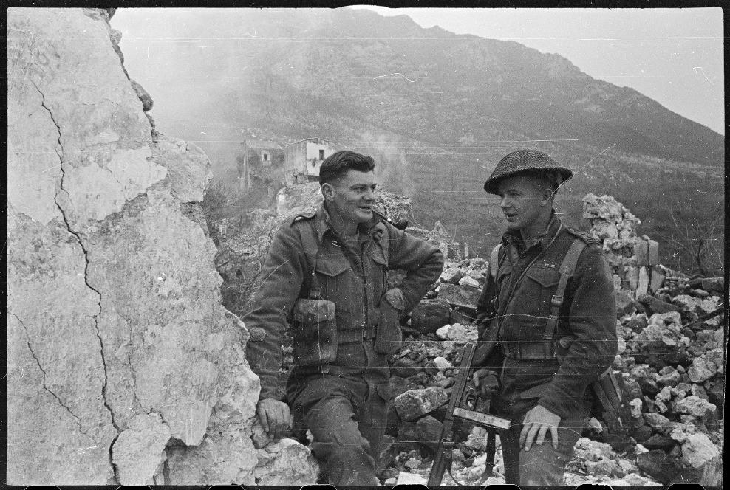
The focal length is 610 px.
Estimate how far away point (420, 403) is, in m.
4.086
